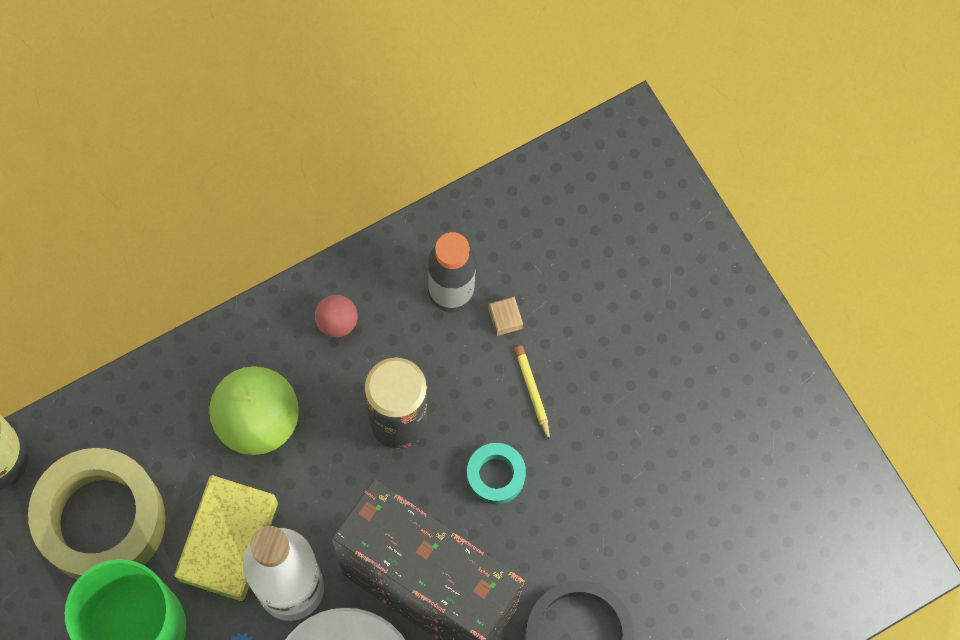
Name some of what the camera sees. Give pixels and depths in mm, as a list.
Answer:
- sponge (224, 537): 1661 mm
- can (396, 402): 1601 mm

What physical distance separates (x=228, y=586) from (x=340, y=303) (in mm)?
279

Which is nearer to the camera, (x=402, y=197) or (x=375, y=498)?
(x=375, y=498)

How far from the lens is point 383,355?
1751mm

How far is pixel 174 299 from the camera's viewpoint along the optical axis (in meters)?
2.44

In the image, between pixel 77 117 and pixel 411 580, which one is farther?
pixel 77 117

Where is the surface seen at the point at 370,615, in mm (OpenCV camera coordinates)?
(-97, 262, 1650)

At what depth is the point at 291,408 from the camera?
1.68m

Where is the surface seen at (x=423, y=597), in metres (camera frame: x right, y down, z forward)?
(-0.045, 0.222, 1.493)

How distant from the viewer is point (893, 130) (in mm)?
2533

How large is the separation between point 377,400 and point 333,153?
0.96 m

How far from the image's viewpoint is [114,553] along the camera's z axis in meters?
1.65

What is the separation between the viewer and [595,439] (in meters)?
1.73

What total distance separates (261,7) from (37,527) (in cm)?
110.4

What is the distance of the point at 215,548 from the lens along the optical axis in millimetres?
1658

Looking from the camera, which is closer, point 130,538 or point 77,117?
point 130,538

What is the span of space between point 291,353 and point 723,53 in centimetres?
103.7

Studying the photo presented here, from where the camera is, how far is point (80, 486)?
1.71m
